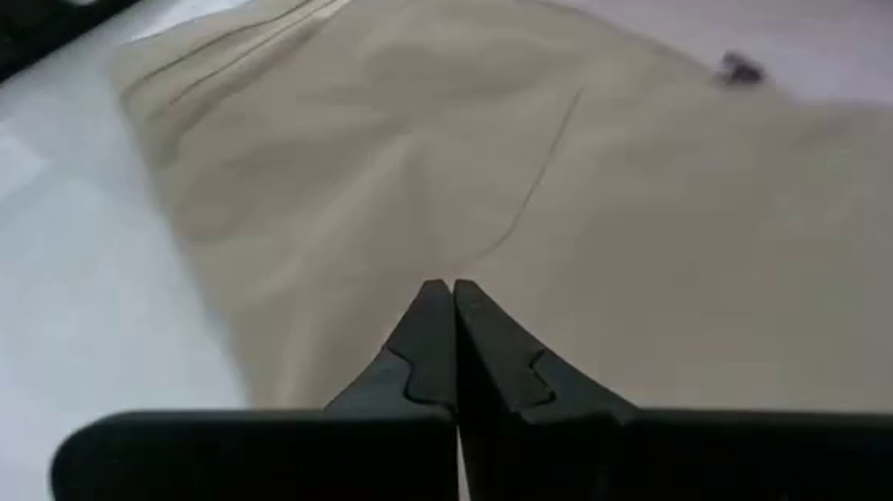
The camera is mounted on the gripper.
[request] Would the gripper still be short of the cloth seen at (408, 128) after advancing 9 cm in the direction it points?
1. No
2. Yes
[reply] 2
